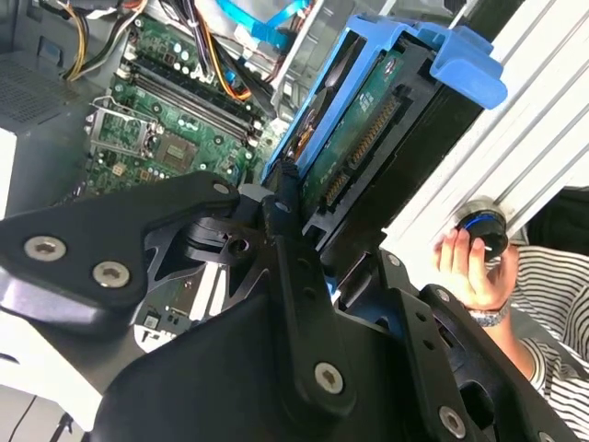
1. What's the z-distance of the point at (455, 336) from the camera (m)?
Somewhere near 0.10 metres.
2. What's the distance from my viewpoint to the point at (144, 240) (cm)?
Approximately 8 centimetres.
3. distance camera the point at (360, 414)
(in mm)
The point at (360, 414) sits about 66 millimetres away.
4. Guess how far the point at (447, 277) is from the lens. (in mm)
Roughly 485 millimetres.
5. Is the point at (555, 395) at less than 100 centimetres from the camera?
yes
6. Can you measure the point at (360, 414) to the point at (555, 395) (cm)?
It's about 76 centimetres.
